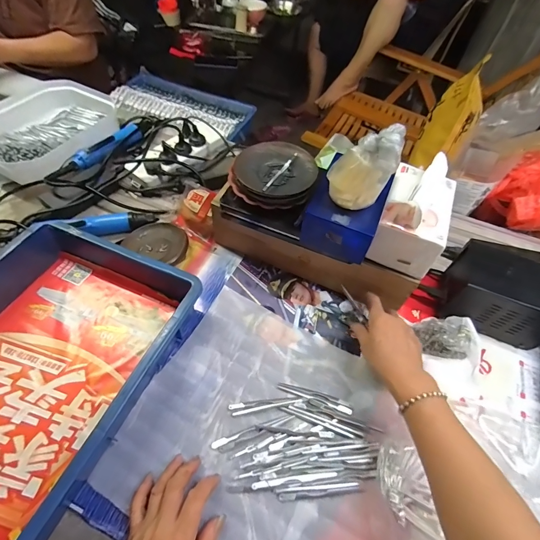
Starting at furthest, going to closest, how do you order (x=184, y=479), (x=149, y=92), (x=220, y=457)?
1. (x=149, y=92)
2. (x=220, y=457)
3. (x=184, y=479)

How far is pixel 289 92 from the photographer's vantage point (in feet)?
6.734

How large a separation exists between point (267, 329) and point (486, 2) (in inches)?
85.02

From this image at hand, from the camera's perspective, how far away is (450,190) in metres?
0.473

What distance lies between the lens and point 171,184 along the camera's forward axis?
688 mm

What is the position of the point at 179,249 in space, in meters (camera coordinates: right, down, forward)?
(-0.152, -0.034, 0.562)

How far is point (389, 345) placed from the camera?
16.35 inches

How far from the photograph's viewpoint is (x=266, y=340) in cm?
51.3

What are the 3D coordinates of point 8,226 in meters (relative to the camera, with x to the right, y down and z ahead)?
(-0.473, -0.078, 0.605)

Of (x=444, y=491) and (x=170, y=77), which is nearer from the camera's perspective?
(x=444, y=491)

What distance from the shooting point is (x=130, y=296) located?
0.538m

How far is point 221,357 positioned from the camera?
0.493 metres

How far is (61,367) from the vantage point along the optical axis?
1.517 feet

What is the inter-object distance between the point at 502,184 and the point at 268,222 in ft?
1.782

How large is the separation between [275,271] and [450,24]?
1663 mm

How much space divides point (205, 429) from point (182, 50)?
1.471 m

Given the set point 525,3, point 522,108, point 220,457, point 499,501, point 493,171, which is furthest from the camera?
point 525,3

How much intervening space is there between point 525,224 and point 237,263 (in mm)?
561

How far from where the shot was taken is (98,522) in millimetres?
370

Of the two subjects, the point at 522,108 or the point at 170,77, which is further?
the point at 170,77

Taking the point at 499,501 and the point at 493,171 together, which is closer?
the point at 499,501

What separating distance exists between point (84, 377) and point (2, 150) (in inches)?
19.85

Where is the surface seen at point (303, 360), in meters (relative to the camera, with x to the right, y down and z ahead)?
(0.050, 0.135, 0.501)
